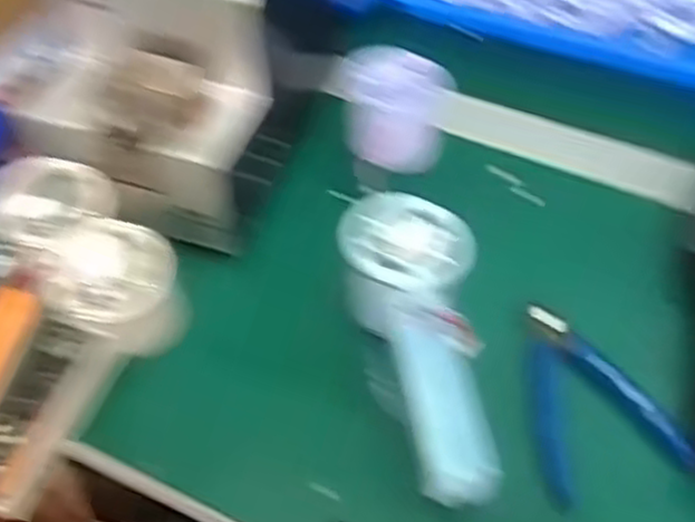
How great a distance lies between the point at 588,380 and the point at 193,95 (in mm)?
260

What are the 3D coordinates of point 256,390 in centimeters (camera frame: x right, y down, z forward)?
(-5.2, 7.3, 45.8)

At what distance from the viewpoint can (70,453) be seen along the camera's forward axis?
1.303ft

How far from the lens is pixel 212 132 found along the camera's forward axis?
44.0 cm

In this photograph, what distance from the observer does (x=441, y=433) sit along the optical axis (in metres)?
0.380

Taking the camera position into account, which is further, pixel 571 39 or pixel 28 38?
pixel 571 39

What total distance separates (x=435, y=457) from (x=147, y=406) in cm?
15.9

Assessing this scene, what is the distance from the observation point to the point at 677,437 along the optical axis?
40.3cm

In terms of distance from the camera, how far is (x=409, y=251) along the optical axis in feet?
1.366

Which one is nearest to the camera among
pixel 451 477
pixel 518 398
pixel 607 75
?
pixel 451 477

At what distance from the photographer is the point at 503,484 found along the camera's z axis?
0.420m

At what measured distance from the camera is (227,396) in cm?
45.2

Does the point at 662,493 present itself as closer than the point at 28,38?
Yes

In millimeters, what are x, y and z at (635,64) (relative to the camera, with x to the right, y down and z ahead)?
(206, -140, 592)

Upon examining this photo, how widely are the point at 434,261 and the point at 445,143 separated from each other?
16.2cm

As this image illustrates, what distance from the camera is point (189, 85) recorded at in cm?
44.1

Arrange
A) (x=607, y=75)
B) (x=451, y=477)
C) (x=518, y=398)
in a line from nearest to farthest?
(x=451, y=477), (x=518, y=398), (x=607, y=75)

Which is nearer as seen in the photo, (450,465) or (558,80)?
(450,465)

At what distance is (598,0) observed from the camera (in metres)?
0.638

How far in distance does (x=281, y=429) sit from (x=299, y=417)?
1.2 cm

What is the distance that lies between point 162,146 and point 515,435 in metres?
0.241

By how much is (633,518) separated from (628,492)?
12 mm

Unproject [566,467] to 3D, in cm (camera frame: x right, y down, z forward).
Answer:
(11.2, 10.6, 41.5)
